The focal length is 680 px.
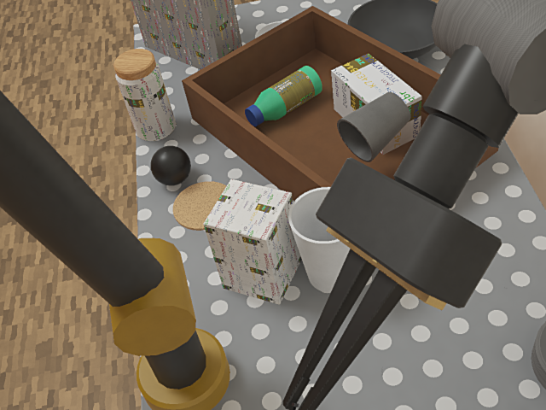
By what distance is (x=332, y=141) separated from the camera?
991mm

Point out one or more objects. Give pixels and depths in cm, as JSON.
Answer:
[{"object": "jar", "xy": [144, 94], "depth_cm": 97.3}, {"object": "coaster", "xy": [196, 204], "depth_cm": 93.9}, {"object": "bottle", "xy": [285, 96], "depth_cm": 101.0}, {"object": "cup", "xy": [374, 125], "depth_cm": 84.1}]

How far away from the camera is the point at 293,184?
0.895m

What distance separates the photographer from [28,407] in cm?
158.4

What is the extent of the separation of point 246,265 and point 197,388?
0.481ft

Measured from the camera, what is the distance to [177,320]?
613 mm

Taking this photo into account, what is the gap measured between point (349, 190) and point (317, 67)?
670 mm

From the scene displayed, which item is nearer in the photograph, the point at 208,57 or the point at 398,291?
the point at 398,291

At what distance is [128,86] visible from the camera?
0.962 meters

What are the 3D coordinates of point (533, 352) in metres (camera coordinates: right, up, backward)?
(0.273, -0.154, -0.712)

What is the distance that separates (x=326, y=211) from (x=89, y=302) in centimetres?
139.5

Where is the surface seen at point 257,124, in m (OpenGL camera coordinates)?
(-0.023, 0.119, -1.007)

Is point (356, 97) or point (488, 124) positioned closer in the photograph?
point (488, 124)

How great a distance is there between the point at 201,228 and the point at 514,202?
1.341 feet

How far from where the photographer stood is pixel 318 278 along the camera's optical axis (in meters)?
0.798

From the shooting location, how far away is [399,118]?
857mm

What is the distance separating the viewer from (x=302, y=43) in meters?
1.121

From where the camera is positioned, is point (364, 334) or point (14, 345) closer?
point (364, 334)
